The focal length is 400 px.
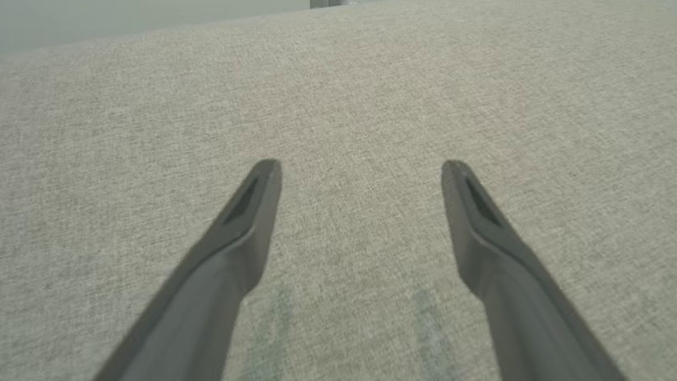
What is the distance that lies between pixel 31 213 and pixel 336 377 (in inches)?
5.12

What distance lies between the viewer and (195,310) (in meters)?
0.07

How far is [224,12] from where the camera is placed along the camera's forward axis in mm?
565

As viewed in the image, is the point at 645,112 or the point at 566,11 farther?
the point at 566,11

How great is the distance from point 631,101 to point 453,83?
0.330 ft

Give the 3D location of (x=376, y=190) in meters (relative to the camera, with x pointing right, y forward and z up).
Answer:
(0.016, 0.166, 0.000)

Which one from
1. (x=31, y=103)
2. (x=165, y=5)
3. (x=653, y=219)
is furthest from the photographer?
(x=165, y=5)

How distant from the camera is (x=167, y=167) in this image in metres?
0.17

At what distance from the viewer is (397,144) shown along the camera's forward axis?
0.608ft

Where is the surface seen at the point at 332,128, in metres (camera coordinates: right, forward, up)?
(-0.002, 0.192, 0.030)

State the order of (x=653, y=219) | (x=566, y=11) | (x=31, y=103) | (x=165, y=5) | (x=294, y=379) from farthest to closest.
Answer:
(x=165, y=5) > (x=566, y=11) > (x=31, y=103) > (x=653, y=219) > (x=294, y=379)

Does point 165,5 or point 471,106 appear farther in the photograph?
point 165,5

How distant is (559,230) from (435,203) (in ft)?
0.16

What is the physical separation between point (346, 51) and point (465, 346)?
18.1 centimetres

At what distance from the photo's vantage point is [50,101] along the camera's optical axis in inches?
8.13

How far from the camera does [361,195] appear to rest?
0.16m

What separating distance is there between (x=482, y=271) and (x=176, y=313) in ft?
0.19

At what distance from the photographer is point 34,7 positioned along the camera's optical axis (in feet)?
1.53

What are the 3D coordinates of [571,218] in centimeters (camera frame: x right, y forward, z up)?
(9.3, 15.9, -1.1)

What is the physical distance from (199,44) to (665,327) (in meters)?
0.27

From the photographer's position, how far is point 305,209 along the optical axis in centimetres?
15.9

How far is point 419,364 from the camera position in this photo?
123 millimetres

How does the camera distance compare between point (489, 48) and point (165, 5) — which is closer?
point (489, 48)
